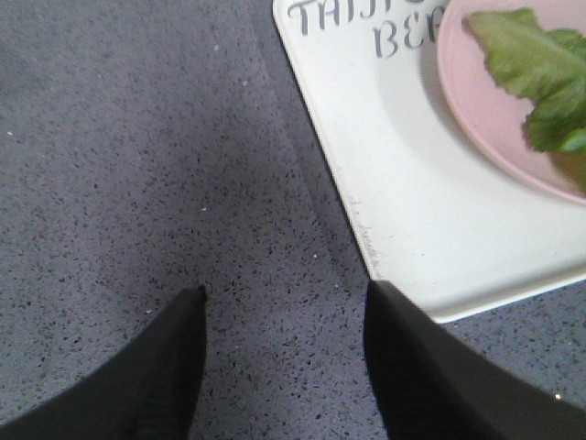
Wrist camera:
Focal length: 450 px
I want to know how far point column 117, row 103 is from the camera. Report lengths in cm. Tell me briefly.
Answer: Depth: 32.1 centimeters.
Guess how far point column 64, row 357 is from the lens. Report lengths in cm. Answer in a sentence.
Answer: Its depth is about 25.7 centimeters.
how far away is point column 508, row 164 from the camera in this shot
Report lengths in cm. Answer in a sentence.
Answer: I'd estimate 26.2 centimeters.
